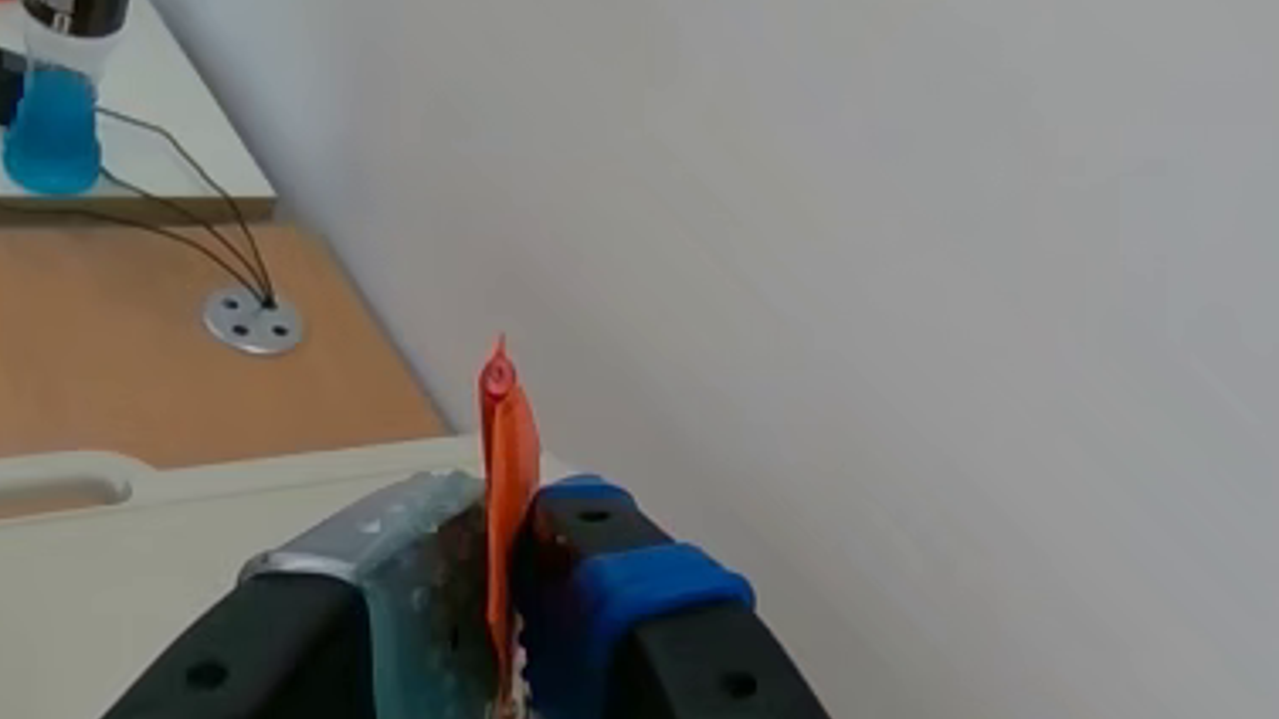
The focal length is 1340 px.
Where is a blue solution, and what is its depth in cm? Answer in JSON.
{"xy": [52, 147], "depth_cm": 98.3}
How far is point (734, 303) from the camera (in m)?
0.753
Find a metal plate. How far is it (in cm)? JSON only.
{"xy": [239, 320], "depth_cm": 98.3}
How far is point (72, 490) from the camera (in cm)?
53.9
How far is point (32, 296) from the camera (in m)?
0.921
